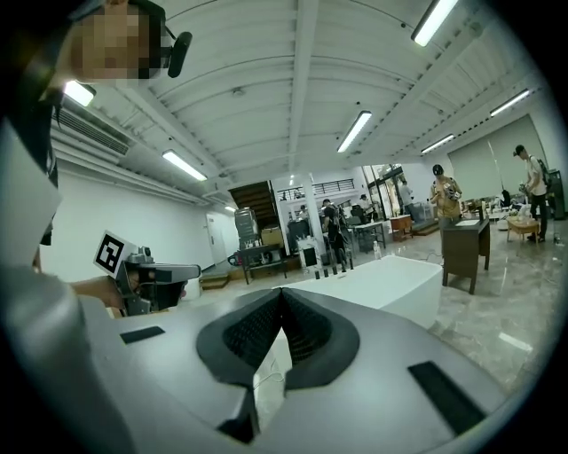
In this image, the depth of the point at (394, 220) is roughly 3.50 m.
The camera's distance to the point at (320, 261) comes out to 3.05 m.
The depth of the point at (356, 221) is 4.22 m.
